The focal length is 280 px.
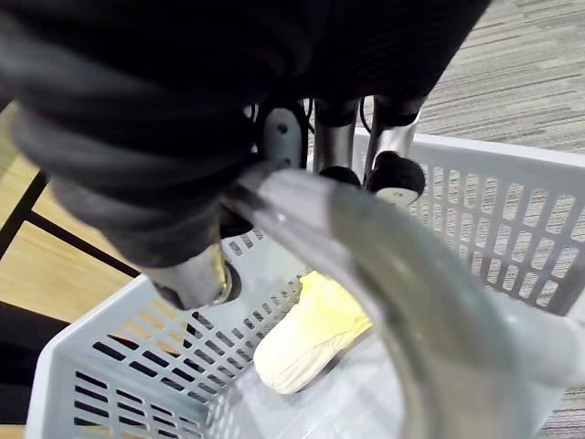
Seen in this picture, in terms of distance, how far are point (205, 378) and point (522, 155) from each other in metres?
0.35

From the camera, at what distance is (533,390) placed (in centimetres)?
11.9

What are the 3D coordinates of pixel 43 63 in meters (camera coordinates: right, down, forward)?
(-0.042, -0.029, 0.048)

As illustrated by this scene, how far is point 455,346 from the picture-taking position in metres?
0.07

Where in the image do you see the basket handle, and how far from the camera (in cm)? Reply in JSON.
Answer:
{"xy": [394, 275], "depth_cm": 6.5}

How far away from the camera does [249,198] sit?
0.08 m

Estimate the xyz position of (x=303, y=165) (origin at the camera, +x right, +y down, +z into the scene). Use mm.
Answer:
(6, -21, 90)

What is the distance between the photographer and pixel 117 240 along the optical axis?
7.6 cm

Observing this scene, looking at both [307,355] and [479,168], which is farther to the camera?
[307,355]

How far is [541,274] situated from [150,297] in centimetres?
31.4

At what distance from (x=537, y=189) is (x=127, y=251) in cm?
22.2

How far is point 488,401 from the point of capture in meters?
0.06

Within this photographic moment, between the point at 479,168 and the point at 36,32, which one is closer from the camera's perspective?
the point at 36,32

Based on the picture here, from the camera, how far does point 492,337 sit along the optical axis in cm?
6.3

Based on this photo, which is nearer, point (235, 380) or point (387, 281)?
point (387, 281)

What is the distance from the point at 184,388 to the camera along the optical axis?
0.30 metres

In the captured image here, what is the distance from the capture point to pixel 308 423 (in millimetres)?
286

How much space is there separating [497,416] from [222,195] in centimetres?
8.3
